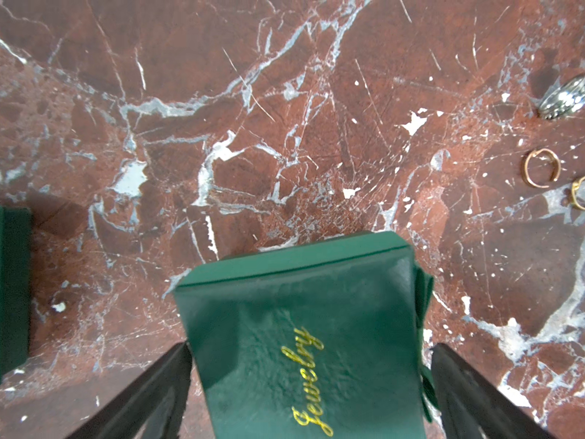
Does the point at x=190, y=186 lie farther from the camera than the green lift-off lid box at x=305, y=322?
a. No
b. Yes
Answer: b
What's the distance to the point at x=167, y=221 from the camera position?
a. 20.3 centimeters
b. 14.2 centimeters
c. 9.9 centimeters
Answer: b
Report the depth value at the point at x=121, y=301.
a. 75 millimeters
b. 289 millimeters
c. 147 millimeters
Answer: c
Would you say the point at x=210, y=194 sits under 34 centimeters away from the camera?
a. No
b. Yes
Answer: b
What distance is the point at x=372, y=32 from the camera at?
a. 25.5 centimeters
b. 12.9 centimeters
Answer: b
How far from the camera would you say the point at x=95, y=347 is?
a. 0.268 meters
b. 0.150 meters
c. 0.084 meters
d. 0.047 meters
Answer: b
